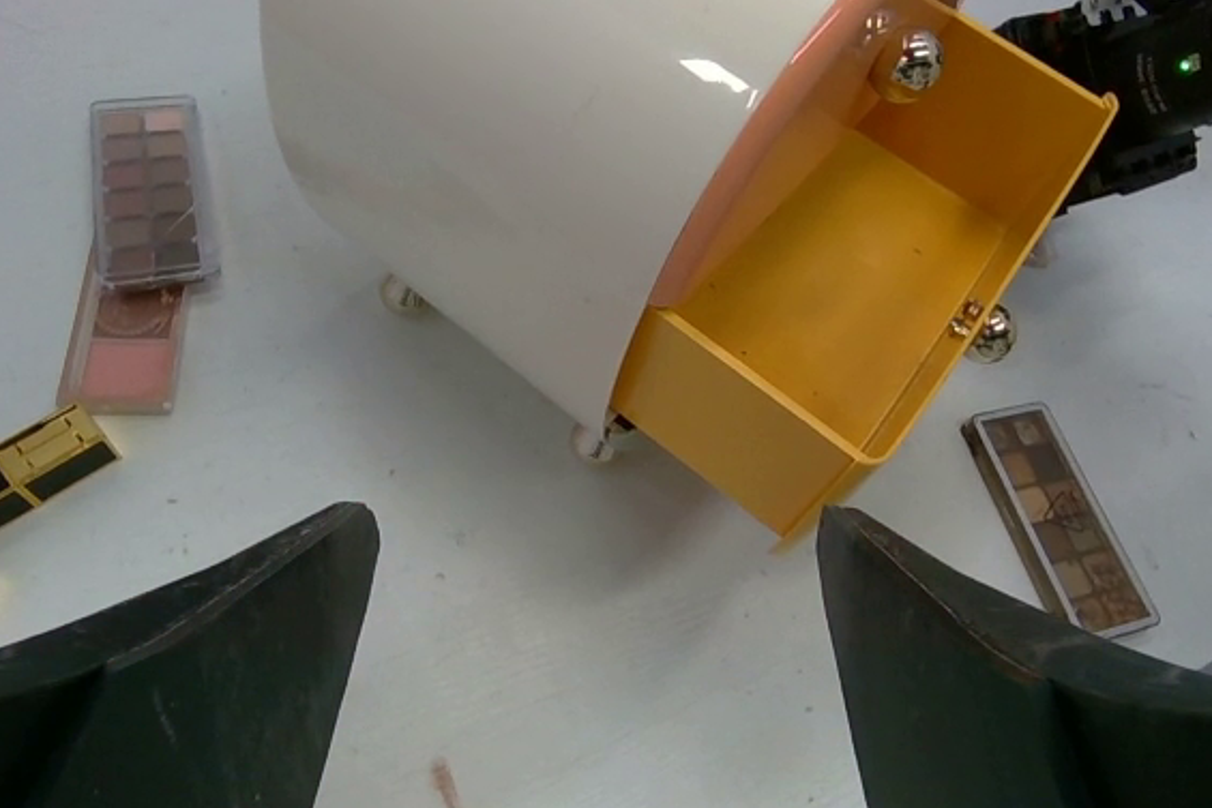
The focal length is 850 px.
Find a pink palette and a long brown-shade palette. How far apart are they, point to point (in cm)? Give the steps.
Pink palette: at (129, 346), depth ≈ 39.0 cm
Long brown-shade palette: at (153, 191), depth ≈ 42.1 cm
Difference across the image ≈ 8.1 cm
Depth difference = 42.1 - 39.0 = 3.1 cm
Total distance = √(difference across the image² + depth difference²) = √(8.1² + 3.1²) = 8.7 cm
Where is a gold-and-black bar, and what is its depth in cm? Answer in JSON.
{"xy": [28, 470], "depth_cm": 34.4}
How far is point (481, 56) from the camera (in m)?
0.240
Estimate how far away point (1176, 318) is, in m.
0.534
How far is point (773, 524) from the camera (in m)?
0.291
